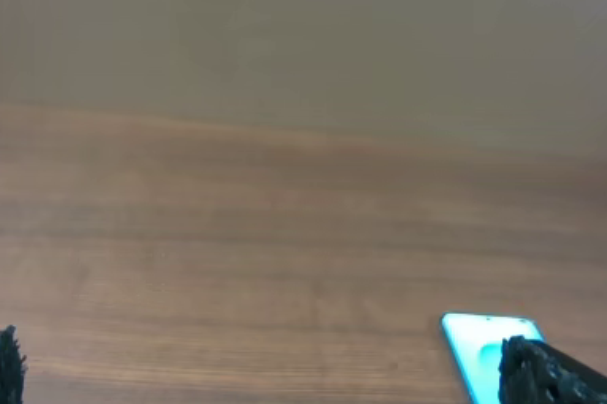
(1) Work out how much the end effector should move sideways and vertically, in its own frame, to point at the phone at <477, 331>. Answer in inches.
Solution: It's 5.7 inches right and 7.1 inches down in the gripper's frame.
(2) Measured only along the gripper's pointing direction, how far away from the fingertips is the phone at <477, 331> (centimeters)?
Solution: Something like 20.5 centimeters.
